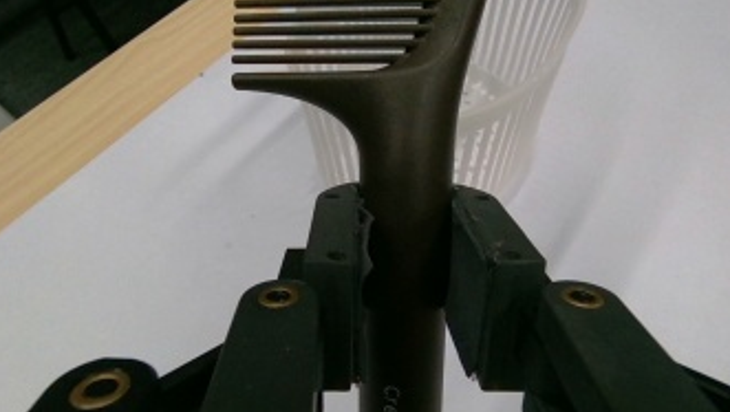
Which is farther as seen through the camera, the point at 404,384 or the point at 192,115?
the point at 192,115

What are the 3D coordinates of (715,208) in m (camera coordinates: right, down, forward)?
(0.183, 0.001, 0.246)

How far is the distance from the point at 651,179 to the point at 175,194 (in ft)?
0.861

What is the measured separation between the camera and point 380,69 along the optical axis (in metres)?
0.093

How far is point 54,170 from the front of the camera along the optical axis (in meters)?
0.313

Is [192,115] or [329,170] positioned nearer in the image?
[329,170]

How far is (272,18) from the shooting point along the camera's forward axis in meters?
0.093

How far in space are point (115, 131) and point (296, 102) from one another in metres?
0.130

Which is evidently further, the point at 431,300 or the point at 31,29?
the point at 31,29

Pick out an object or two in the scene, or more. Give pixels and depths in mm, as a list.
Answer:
- comb (404, 181): 93 mm

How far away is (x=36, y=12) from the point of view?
58.76 inches

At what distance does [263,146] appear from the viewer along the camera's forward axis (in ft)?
0.935

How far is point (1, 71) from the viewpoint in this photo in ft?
4.438

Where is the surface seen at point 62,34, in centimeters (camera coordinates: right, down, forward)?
(-79.0, -44.9, 127.0)

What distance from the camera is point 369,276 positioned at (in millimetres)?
96

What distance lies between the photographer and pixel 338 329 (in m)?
0.078

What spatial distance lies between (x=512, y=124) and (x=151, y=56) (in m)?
0.298

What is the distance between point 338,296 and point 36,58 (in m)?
1.652
